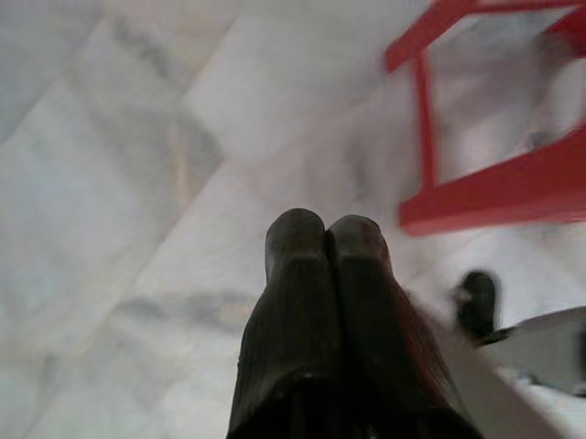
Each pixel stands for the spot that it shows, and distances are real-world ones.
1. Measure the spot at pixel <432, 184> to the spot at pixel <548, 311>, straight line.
35.4 cm
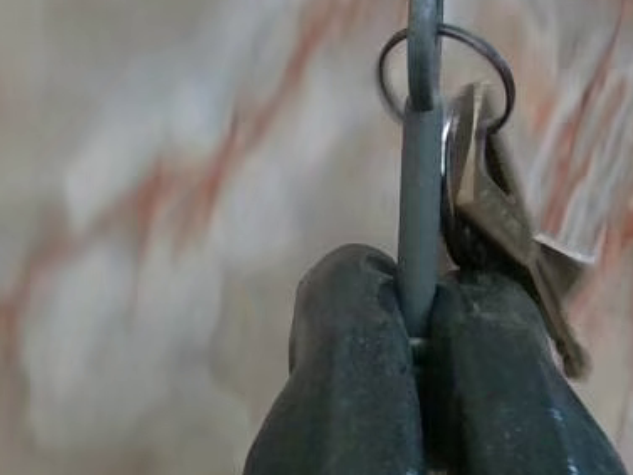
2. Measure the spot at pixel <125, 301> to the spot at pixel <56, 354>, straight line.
1.8 cm
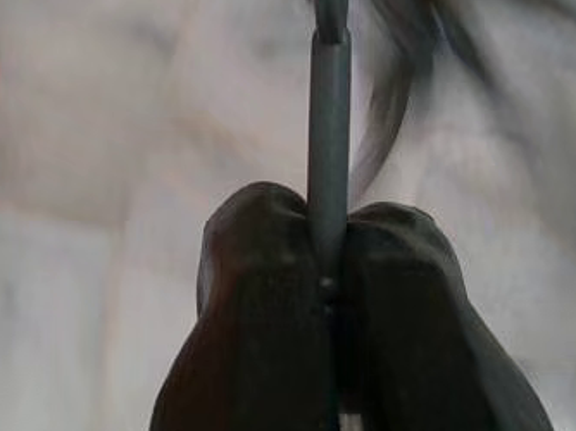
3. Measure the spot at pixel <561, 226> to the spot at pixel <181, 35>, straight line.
43.0 cm
